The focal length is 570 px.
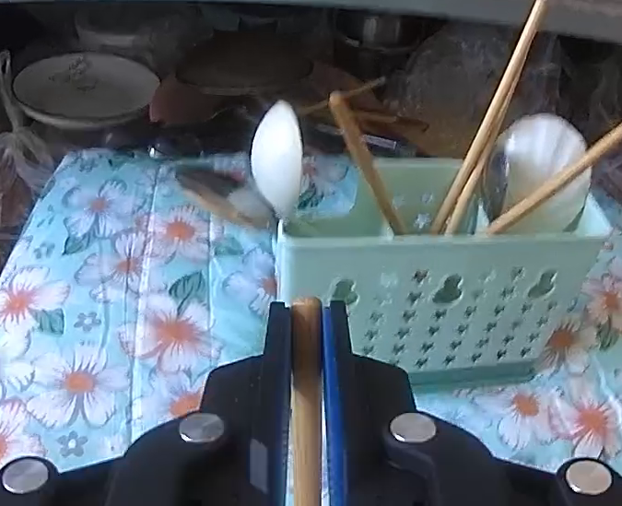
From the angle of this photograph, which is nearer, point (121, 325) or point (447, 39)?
point (121, 325)

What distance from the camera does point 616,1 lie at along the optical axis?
360 millimetres

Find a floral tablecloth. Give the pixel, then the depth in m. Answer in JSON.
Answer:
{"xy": [122, 314], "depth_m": 0.376}

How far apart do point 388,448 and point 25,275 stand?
1.270 ft

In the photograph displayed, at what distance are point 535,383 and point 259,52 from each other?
1.727 feet

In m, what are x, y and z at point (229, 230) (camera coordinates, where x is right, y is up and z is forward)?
(-0.065, 0.017, 0.452)

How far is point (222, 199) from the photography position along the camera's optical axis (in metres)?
0.298

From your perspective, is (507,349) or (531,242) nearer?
(531,242)

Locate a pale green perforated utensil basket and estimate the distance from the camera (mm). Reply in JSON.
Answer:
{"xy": [444, 287], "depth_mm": 300}

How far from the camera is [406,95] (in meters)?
0.646

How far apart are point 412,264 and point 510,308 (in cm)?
8.1

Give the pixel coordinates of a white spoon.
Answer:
(541, 171)

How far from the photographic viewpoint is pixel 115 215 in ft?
1.463

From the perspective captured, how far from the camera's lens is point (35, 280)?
0.387 m

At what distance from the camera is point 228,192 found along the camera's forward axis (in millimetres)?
304

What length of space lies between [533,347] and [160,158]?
0.361 metres

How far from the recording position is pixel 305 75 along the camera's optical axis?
67.8cm

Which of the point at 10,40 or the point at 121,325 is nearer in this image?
the point at 121,325

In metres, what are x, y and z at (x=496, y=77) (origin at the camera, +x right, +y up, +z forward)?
(0.223, 0.205, 0.629)

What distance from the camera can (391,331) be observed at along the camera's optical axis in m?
0.323
